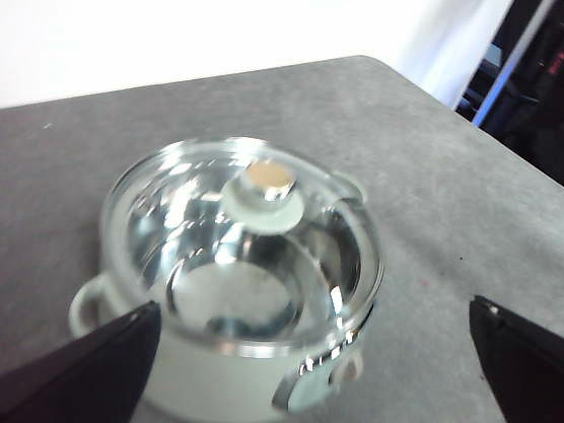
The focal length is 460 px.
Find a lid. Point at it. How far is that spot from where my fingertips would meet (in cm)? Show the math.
Where the fingertips would meet: pixel (315, 313), depth ≈ 13.3 cm
Lid: pixel (221, 273), depth ≈ 52.1 cm
Ahead = object depth − fingertip depth = 52.1 − 13.3 = 38.8 cm
Right of the fingertips ≈ -10.7 cm
Down from the fingertips ≈ 3.3 cm
Straight-line distance = √(ahead² + right² + down²) = √(38.8² + (-10.7)² + 3.3²) = 40.4 cm
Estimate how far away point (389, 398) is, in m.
0.474
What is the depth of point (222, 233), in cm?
50.9
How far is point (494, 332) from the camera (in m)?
0.117
